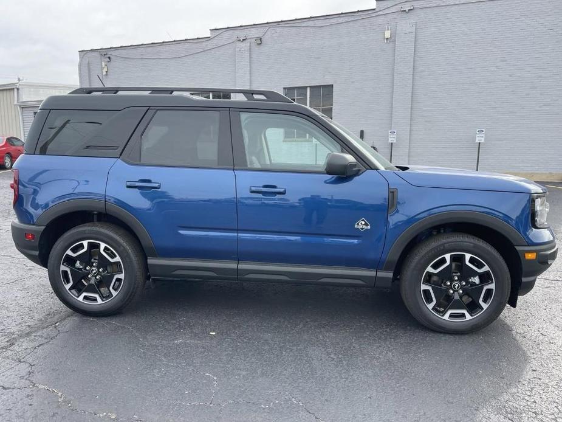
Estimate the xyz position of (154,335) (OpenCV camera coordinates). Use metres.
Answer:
(-1.03, 1.01, 3.39)

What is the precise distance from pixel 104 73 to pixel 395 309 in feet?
66.6

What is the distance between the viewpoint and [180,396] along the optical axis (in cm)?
257

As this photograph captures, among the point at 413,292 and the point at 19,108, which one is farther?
the point at 19,108

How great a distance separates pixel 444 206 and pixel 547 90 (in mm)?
13579

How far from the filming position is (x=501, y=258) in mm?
3295

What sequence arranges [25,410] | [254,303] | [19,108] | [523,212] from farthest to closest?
[19,108] > [254,303] > [523,212] > [25,410]

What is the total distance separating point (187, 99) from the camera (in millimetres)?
3660

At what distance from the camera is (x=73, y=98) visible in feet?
12.4

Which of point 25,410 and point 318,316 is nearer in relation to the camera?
point 25,410

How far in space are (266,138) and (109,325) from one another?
2.11 metres

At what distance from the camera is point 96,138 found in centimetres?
368

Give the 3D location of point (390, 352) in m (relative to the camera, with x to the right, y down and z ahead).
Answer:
(0.83, 1.06, 3.14)

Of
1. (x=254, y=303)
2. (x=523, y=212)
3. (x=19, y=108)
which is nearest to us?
(x=523, y=212)

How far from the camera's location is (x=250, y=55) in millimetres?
17344

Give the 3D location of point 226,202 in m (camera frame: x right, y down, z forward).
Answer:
(-0.45, -0.07, 3.43)

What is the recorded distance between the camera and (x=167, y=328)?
352 cm

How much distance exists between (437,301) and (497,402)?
99 cm

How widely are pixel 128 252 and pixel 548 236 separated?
347 cm

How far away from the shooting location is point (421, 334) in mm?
3457

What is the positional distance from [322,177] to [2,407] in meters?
2.59

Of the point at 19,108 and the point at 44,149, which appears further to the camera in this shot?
the point at 19,108

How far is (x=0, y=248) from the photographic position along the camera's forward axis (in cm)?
614
